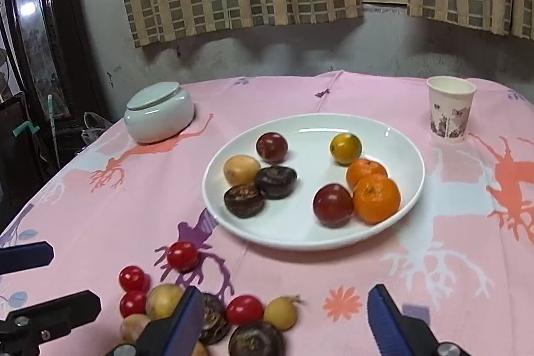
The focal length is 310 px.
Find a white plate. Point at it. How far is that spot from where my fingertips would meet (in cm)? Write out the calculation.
Where the fingertips would meet: pixel (290, 297), depth ≈ 12.9 cm
White plate: pixel (406, 156), depth ≈ 35.1 cm
Forward = object depth - fingertip depth = 35.1 - 12.9 = 22.2 cm
Right of the fingertips ≈ 14.4 cm
Down from the fingertips ≈ -10.5 cm
Distance = sqrt(forward^2 + right^2 + down^2) = sqrt(22.2^2 + 14.4^2 + (-10.5)^2) = 28.5 cm
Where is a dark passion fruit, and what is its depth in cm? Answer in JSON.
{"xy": [255, 348], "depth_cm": 20.7}
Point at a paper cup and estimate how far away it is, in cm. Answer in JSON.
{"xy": [450, 110], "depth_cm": 35.8}
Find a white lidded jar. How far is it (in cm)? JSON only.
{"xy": [159, 111], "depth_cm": 49.1}
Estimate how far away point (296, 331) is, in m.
0.24
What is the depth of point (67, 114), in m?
1.24
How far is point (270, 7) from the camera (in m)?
0.78
